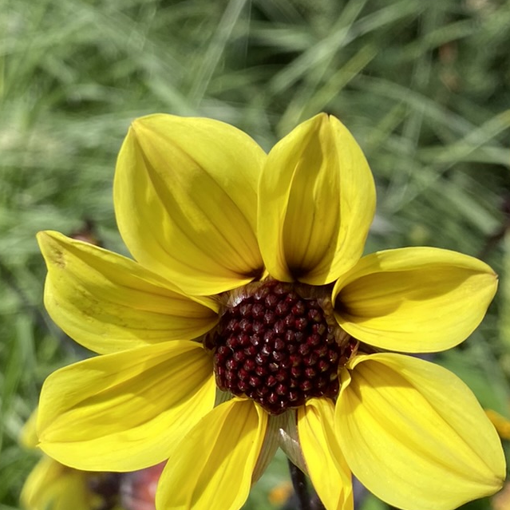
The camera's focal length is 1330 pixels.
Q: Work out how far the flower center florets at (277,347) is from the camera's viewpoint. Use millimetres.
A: I'd estimate 219 mm.
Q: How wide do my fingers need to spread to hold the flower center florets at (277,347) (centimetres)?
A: 2.2 cm
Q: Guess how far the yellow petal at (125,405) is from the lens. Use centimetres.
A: It's about 22.3 cm away.
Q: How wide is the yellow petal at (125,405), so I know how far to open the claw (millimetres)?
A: About 20 mm, judging by the image.
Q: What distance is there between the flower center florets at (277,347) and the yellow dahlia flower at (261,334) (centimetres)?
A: Looks like 0.4 cm.
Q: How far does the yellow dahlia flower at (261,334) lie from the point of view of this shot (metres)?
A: I'd estimate 0.222 m.
